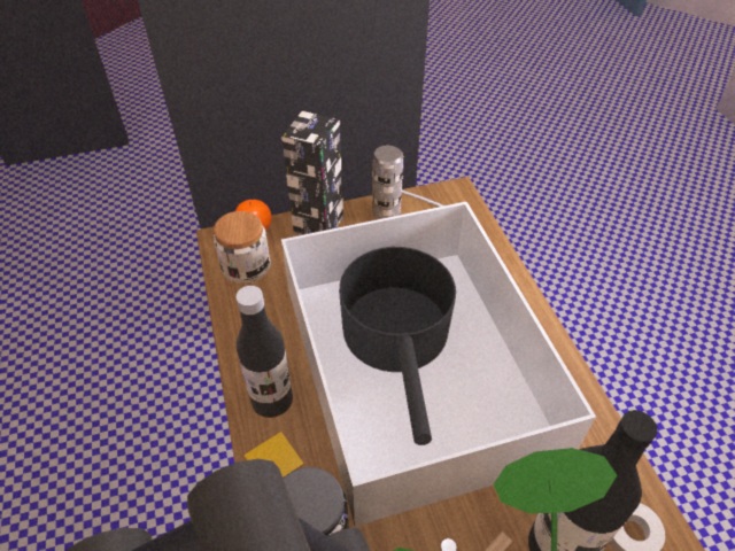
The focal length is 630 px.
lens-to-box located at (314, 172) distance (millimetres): 998
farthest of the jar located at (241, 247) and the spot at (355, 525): jar located at (241, 247)
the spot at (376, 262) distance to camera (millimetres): 980
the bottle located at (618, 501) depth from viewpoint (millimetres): 590
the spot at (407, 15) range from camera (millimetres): 1268
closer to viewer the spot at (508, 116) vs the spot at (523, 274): spot at (523, 274)
